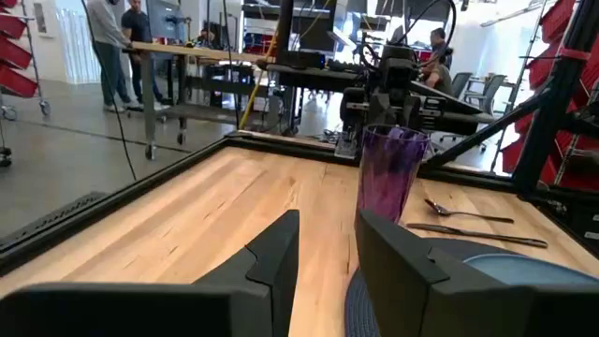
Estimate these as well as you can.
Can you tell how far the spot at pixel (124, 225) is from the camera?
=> I'd estimate 16.3 inches.
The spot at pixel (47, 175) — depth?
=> Estimated at 91.8 inches.
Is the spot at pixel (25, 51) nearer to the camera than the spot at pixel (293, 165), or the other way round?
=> The spot at pixel (293, 165), by the look of it.
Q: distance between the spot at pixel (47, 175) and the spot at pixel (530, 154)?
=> Close to 117.9 inches.
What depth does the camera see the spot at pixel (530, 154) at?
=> Roughly 26.7 inches from the viewpoint.
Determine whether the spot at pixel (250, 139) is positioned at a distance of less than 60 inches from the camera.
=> yes
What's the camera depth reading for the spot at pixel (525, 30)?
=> The camera is 170.0 inches from the spot at pixel (525, 30).
